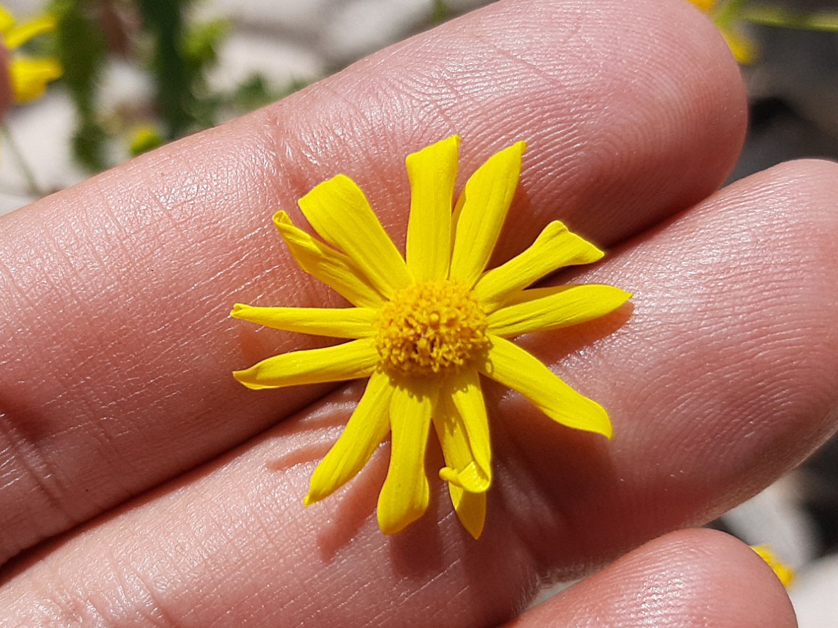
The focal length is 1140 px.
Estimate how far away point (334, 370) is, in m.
0.069
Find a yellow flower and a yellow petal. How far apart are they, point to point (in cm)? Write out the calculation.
Yellow flower: pixel (429, 327), depth ≈ 6.8 cm
Yellow petal: pixel (406, 455), depth ≈ 6.7 cm
Difference in the image plane ≈ 0.8 cm
Depth difference = 6.8 - 6.7 = 0.1 cm
Straight-line distance = √(difference in the image plane² + depth difference²) = √(0.8² + 0.1²) = 0.8 cm
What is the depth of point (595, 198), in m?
0.072
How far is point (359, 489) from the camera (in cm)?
7.1
